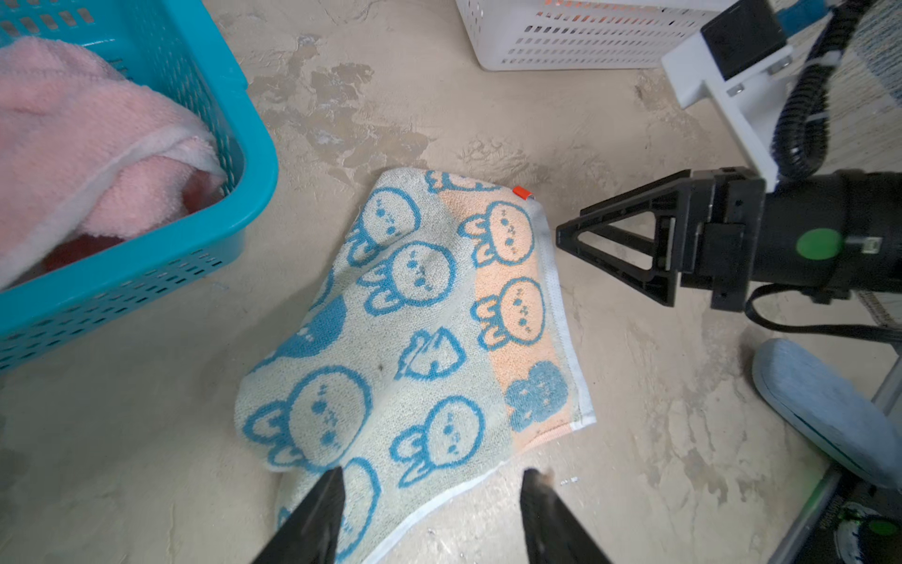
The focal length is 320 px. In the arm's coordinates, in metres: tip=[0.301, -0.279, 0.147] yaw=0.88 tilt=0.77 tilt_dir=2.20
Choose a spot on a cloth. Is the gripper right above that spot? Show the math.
Cloth: at (424, 377)
Where the gripper would land: (388, 408)
Gap right in the picture ≈ 0.025 m
Gap up in the picture ≈ 0.017 m
Picture right, in the arm's axes = (cos(yaw), sin(yaw)) = (cos(0.88), sin(0.88)) = (0.637, 0.771)
Picture up, in the arm's axes = (-sin(yaw), cos(yaw)) = (-0.771, 0.637)
Move = gap right * picture right + gap up * picture up = 0.025 * (0.637, 0.771) + 0.017 * (-0.771, 0.637) = (0.003, 0.030) m
Target = tip + move = (0.301, -0.279) + (0.003, 0.030) = (0.304, -0.249) m
Length of the move = sqrt(0.003^2 + 0.030^2) = 0.030 m
Lined up (within 0.02 m)? 0.030 >= 0.02, so no
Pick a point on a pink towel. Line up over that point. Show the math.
Pink towel: at (108, 155)
Where the gripper would land: (388, 408)
Gap right in the picture ≈ -0.113 m
Gap up in the picture ≈ 0.093 m
Picture right, in the arm's axes = (cos(yaw), sin(yaw)) = (cos(0.88), sin(0.88)) = (0.637, 0.771)
Picture up, in the arm's axes = (-sin(yaw), cos(yaw)) = (-0.771, 0.637)
Move = gap right * picture right + gap up * picture up = -0.113 * (0.637, 0.771) + 0.093 * (-0.771, 0.637) = (-0.144, -0.028) m
Target = tip + move = (0.301, -0.279) + (-0.144, -0.028) = (0.157, -0.307) m
Length of the move = sqrt((-0.144)^2 + (-0.028)^2) = 0.147 m
Lined up before moving (within 0.02 m)? 0.147 >= 0.02, so no
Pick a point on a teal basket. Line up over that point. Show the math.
Teal basket: at (180, 30)
Where the gripper would land: (388, 408)
Gap right in the picture ≈ -0.111 m
Gap up in the picture ≈ 0.168 m
Picture right, in the arm's axes = (cos(yaw), sin(yaw)) = (cos(0.88), sin(0.88)) = (0.637, 0.771)
Picture up, in the arm's axes = (-sin(yaw), cos(yaw)) = (-0.771, 0.637)
Move = gap right * picture right + gap up * picture up = -0.111 * (0.637, 0.771) + 0.168 * (-0.771, 0.637) = (-0.200, 0.021) m
Target = tip + move = (0.301, -0.279) + (-0.200, 0.021) = (0.101, -0.258) m
Length of the move = sqrt((-0.200)^2 + 0.021^2) = 0.201 m
Lined up before moving (within 0.02 m)? 0.201 >= 0.02, so no
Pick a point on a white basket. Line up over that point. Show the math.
White basket: at (524, 34)
Where the gripper would land: (388, 408)
Gap right in the picture ≈ 0.114 m
Gap up in the picture ≈ 0.297 m
Picture right, in the arm's axes = (cos(yaw), sin(yaw)) = (cos(0.88), sin(0.88)) = (0.637, 0.771)
Picture up, in the arm's axes = (-sin(yaw), cos(yaw)) = (-0.771, 0.637)
Move = gap right * picture right + gap up * picture up = 0.114 * (0.637, 0.771) + 0.297 * (-0.771, 0.637) = (-0.156, 0.277) m
Target = tip + move = (0.301, -0.279) + (-0.156, 0.277) = (0.145, -0.002) m
Length of the move = sqrt((-0.156)^2 + 0.277^2) = 0.318 m
Lined up before moving (within 0.02 m)? 0.318 >= 0.02, so no
